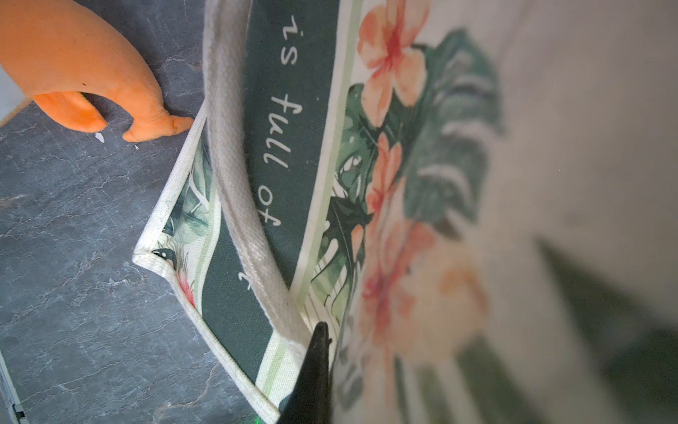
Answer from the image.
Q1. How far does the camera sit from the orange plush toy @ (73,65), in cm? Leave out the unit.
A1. 18.9

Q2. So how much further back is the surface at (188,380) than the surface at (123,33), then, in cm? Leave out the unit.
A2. 7.1

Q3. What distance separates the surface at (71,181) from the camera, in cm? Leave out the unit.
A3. 24.6

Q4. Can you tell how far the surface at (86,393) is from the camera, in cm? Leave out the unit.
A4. 28.5

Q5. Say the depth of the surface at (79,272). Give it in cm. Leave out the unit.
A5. 26.2

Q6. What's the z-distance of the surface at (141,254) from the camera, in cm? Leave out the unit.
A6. 23.1

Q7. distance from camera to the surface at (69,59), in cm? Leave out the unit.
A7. 18.6

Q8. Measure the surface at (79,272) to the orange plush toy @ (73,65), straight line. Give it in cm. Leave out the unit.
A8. 20.3

